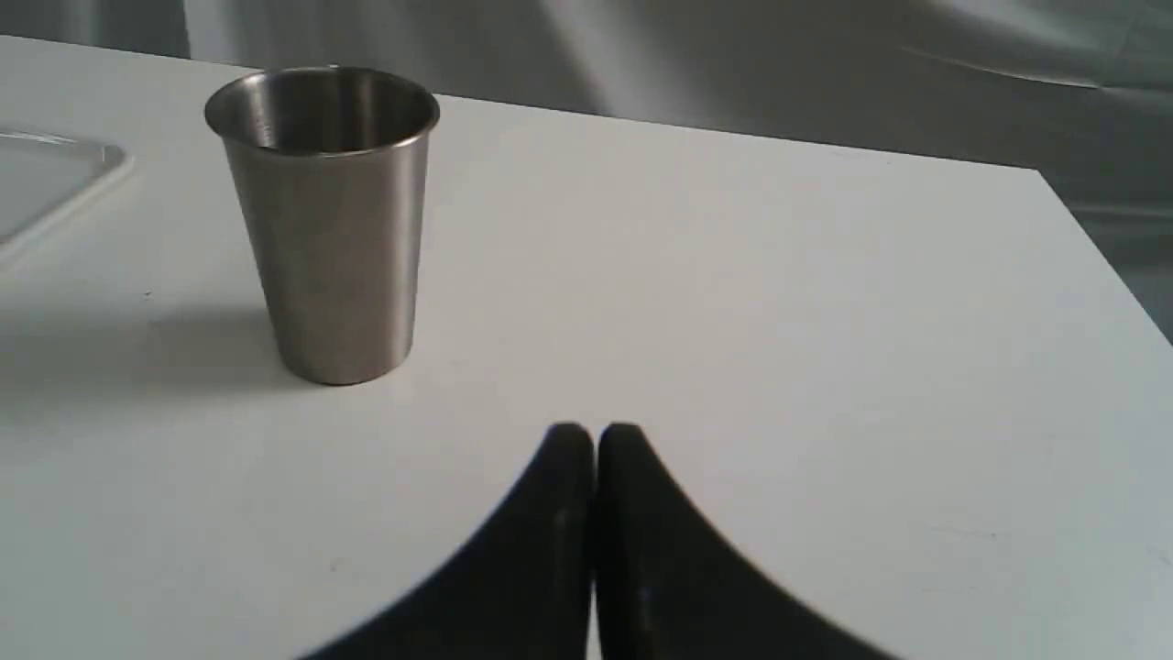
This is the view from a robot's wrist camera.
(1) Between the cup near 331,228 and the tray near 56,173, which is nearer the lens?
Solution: The nearer one is the cup.
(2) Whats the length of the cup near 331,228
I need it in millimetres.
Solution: That's around 137 mm.
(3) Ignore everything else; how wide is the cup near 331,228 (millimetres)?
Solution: 73 mm, roughly.
